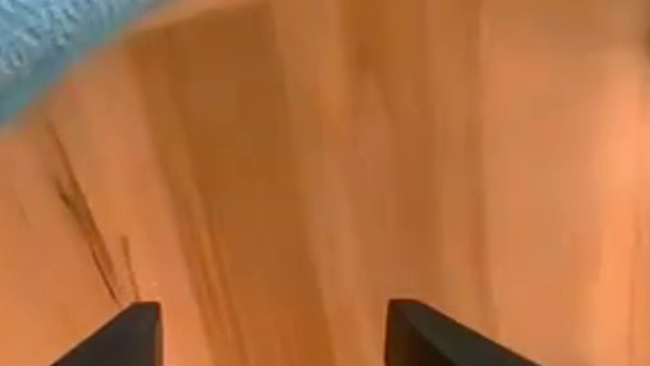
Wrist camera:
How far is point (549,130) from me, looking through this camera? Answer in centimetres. 20.8 centimeters or so.
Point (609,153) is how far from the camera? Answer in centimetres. Looks like 22.2 centimeters.
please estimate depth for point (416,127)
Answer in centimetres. 18.8 centimeters or so.
